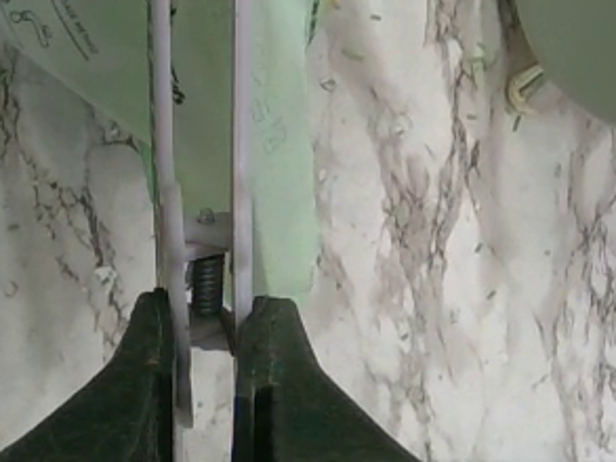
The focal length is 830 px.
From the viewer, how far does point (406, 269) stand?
0.400 m

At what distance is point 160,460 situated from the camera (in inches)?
3.03

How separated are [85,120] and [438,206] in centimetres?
18.0

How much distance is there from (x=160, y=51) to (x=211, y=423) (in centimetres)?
7.1

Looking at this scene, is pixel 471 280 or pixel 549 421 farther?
pixel 549 421

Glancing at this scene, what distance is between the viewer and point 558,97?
17.96 inches

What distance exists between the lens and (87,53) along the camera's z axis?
21.7 cm

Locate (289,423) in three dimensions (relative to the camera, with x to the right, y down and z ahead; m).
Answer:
(-0.002, 0.020, 0.088)

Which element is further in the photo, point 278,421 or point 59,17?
point 59,17

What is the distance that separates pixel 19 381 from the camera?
302 millimetres

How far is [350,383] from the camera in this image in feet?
1.252

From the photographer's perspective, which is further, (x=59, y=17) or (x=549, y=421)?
(x=549, y=421)

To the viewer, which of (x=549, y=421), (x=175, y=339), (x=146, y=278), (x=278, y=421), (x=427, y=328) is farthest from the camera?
(x=549, y=421)

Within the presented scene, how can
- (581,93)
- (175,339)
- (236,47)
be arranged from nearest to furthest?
(175,339)
(236,47)
(581,93)

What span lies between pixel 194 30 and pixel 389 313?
0.262 meters

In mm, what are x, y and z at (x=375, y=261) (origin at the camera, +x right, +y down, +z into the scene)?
(31, 14, 390)

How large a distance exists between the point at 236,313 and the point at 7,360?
0.194 meters

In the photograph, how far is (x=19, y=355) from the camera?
0.302 m

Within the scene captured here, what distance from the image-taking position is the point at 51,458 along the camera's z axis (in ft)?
0.251

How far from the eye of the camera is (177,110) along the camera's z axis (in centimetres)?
15.0

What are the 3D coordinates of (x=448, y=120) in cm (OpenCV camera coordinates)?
(7.0, -5.5, 41.5)

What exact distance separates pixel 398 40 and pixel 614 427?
0.832ft

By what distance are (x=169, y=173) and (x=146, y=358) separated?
0.143 ft
